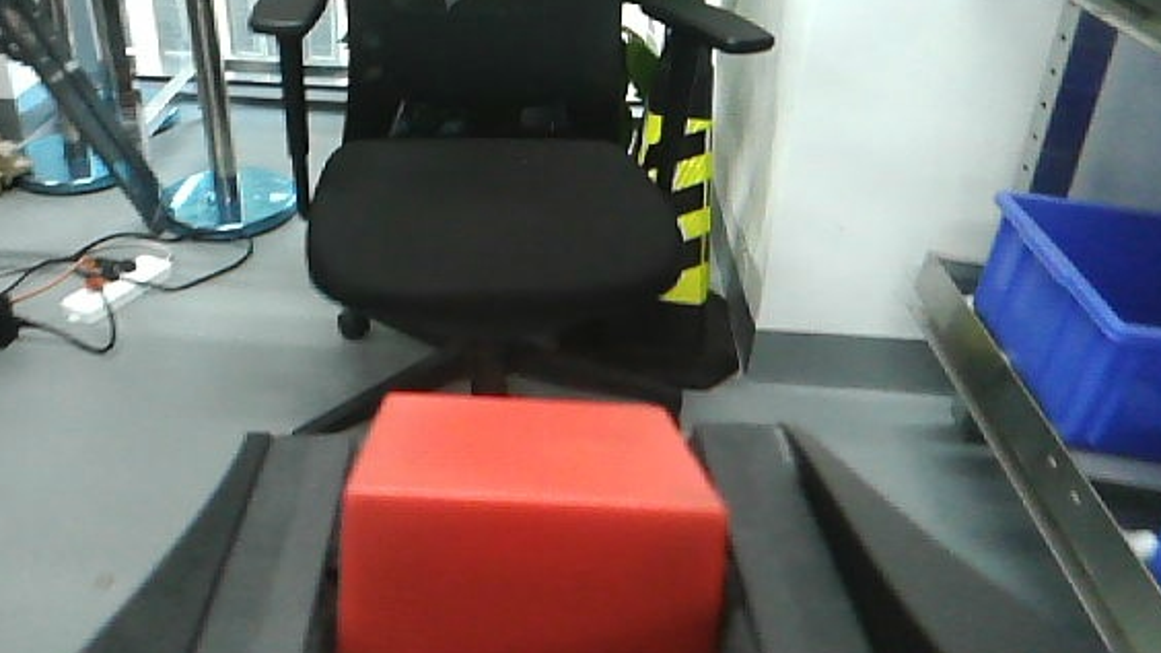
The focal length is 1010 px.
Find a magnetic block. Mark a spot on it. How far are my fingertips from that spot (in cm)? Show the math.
Where the fingertips would meet: pixel (510, 467), depth ≈ 12.0 cm
Magnetic block: pixel (536, 551), depth ≈ 8.4 cm
Ahead = object depth − fingertip depth = 8.4 − 12.0 = -3.6 cm
Right of the fingertips ≈ 0.2 cm
Down from the fingertips ≈ -0.2 cm
Straight-line distance = √(ahead² + right² + down²) = √((-3.6)² + 0.2² + (-0.2)²) = 3.6 cm
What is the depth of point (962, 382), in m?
1.400
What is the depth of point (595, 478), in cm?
8.8
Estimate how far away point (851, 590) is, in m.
0.085
